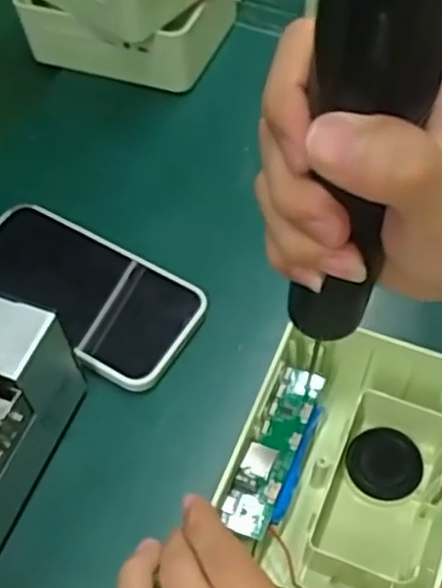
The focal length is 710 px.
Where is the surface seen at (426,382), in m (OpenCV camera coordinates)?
(0.108, 0.047, 0.371)

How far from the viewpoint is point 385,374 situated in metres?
0.383

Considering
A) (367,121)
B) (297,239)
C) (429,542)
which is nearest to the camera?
(367,121)

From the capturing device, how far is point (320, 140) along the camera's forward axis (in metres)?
0.198

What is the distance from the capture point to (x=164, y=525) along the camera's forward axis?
35.7 cm

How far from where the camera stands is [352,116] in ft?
0.651

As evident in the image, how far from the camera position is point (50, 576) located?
342mm

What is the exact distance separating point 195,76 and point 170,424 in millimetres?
274

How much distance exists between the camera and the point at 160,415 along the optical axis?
390 mm

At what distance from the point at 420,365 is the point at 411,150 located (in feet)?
0.658

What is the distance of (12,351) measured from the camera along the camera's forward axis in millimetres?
324

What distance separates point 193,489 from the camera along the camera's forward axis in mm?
369

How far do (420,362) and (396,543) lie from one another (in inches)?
3.69

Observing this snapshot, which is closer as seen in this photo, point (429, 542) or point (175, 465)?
point (429, 542)

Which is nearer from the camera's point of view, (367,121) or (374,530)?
(367,121)

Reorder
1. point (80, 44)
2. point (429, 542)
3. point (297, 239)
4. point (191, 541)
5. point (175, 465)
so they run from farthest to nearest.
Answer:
1. point (80, 44)
2. point (175, 465)
3. point (429, 542)
4. point (191, 541)
5. point (297, 239)

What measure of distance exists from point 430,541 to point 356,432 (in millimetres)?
69

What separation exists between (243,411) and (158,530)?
8.1 centimetres

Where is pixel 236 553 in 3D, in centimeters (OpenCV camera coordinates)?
(0.6, 10.5, 27.7)

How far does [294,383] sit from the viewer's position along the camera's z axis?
14.35 inches

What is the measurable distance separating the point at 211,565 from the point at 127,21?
359 mm

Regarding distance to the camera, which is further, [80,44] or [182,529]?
[80,44]

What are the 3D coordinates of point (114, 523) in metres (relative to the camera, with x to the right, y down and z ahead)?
(-0.056, 0.119, 0.358)
